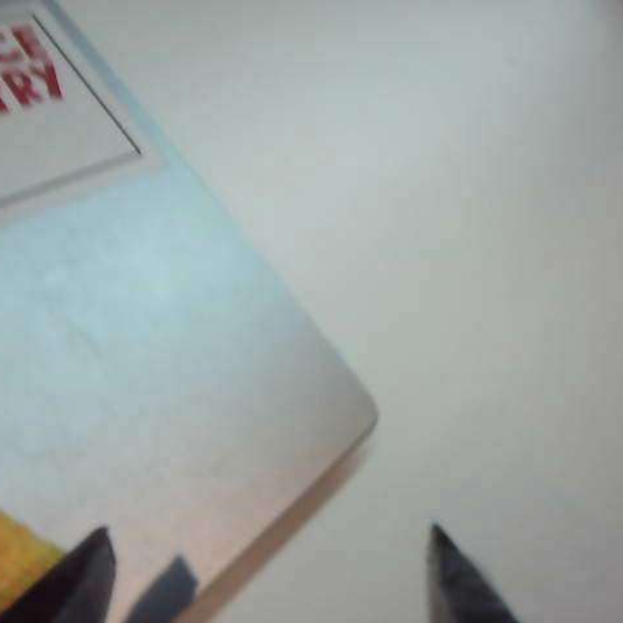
<question>Camera view: the sticker at (17, 129) left or right of the gripper? Tell me briefly.</question>
<answer>Left, judging by the image.</answer>
<question>Forward distance along the gripper's pointing direction, fingertips to the sticker at (17, 129)? Tell me briefly.</question>
<answer>15.4 centimeters from the fingertips.</answer>
<question>As viewed from the wrist camera, by how much is the sticker at (17, 129) above or below the gripper's line? Answer in a sentence.</question>
<answer>You need 3.4 centimeters up.</answer>
